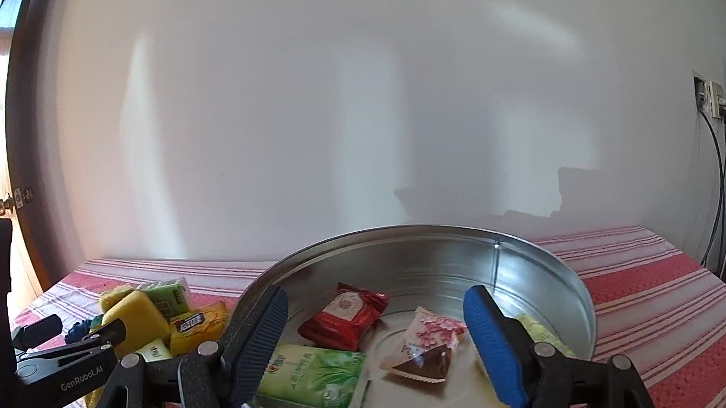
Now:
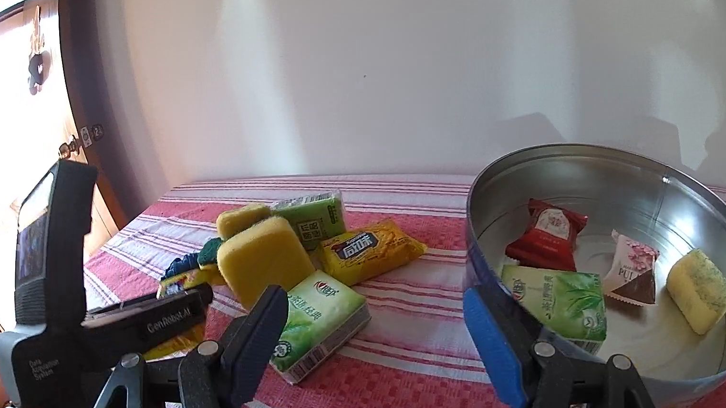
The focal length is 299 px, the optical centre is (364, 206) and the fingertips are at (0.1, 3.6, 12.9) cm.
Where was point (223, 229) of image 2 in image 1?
[103, 302]
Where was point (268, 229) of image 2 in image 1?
[132, 305]
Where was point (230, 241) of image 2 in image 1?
[108, 312]
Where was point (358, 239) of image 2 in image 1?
[192, 318]
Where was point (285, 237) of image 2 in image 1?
[143, 312]
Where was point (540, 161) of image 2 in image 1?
[349, 248]
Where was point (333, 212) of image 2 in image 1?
[177, 295]
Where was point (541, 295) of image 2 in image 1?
[294, 368]
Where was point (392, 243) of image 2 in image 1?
[213, 322]
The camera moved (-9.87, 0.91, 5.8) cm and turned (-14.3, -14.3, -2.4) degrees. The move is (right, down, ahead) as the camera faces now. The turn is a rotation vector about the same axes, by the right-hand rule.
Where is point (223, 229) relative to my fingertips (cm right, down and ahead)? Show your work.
Same point in image 1: (103, 302)
Lens distortion: too large to triangulate
Estimated depth ≈ 21.7 cm
Right of the camera ≈ -11.1 cm
Down from the camera ≈ 1.8 cm
Offset = (right, down, depth) − fingertips = (-11.1, 1.8, 21.7) − (0.1, 3.6, 12.9) = (-11.2, -1.8, 8.8) cm
Between the fingers? no
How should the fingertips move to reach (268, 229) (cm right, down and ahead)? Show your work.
Same point in image 1: (132, 305)
Lens distortion: too large to triangulate
Estimated depth ≈ 19.4 cm
Right of the camera ≈ -6.4 cm
Down from the camera ≈ 1.6 cm
Offset = (right, down, depth) − fingertips = (-6.4, 1.6, 19.4) − (0.1, 3.6, 12.9) = (-6.5, -2.0, 6.5) cm
Between the fingers? no
